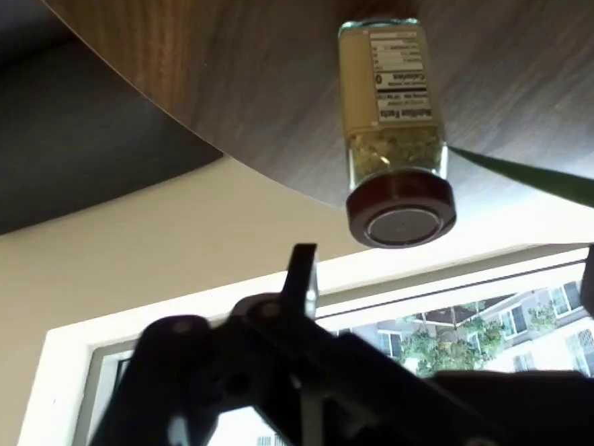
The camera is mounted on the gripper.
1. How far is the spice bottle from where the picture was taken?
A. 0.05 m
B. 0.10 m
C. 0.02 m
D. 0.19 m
D
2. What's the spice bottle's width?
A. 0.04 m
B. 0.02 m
A
